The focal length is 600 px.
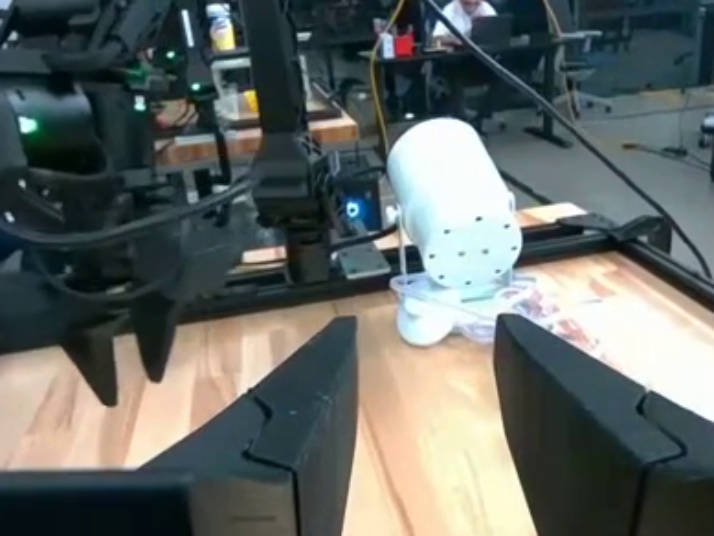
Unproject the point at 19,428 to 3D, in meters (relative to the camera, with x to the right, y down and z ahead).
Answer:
(-0.277, 0.132, 0.507)

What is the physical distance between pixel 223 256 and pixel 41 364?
13.43 inches

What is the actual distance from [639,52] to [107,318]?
4.989 meters

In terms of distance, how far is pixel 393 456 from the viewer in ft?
1.426

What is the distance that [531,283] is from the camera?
0.549 metres

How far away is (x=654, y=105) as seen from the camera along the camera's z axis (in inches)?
175.90

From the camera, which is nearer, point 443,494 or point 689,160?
point 443,494

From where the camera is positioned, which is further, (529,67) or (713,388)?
(529,67)

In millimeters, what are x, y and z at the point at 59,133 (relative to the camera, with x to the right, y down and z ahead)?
(-150, -68, 306)

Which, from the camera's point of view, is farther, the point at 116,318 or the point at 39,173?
the point at 116,318

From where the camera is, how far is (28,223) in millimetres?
303

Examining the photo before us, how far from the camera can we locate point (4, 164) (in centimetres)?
28.2

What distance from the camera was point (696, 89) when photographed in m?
4.519

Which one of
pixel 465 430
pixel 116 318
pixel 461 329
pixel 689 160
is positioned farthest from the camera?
pixel 689 160

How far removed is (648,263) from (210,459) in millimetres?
685

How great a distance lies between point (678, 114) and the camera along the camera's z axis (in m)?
4.302

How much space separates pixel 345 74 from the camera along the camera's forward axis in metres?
4.139

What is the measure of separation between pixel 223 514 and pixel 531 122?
506.0 cm

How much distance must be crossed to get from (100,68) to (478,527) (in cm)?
34.4

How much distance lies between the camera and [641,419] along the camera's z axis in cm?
6.8

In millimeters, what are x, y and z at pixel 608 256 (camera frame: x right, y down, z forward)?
(299, -14, 700)

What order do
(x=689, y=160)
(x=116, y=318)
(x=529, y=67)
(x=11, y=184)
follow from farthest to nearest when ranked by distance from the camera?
(x=529, y=67), (x=689, y=160), (x=116, y=318), (x=11, y=184)

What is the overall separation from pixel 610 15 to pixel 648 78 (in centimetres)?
58.4
